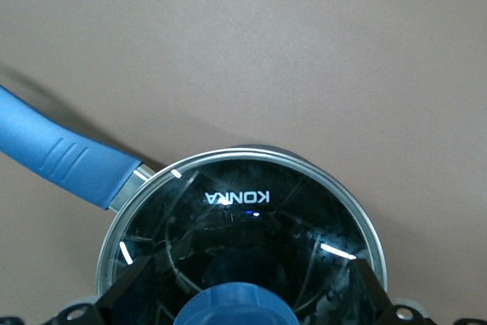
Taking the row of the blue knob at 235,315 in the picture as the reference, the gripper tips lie above it.
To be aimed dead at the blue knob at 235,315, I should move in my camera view down.
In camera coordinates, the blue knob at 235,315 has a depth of 14.8 cm.
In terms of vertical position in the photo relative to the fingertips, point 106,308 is further down.
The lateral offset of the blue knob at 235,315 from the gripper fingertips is 0.8 cm to the left.
